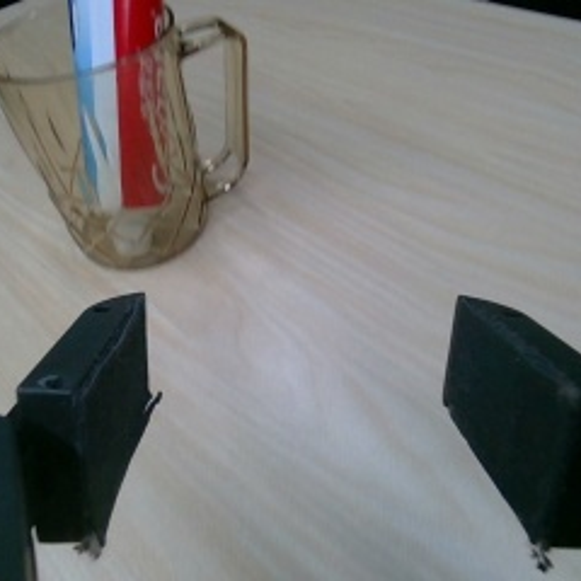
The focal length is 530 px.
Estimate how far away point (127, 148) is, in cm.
21.8
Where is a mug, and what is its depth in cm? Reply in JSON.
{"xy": [98, 119], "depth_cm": 20.7}
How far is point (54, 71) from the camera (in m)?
0.23
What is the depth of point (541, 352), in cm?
7.8
